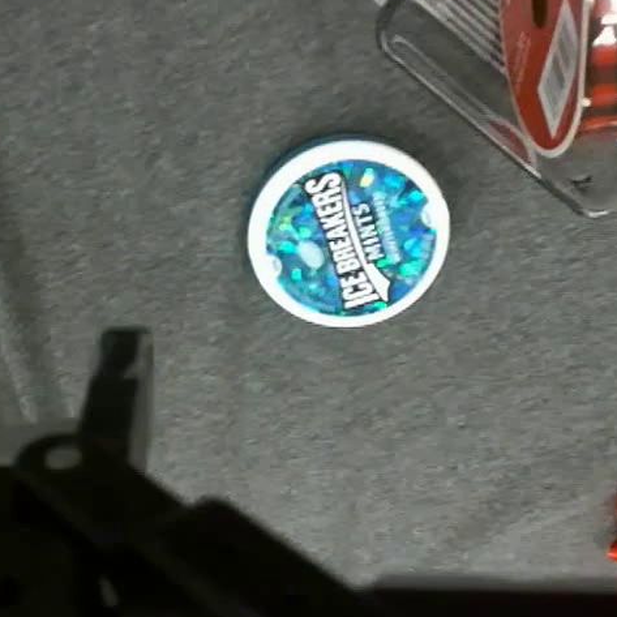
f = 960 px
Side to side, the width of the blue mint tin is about 0.08 metres.
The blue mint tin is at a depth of 0.37 metres.
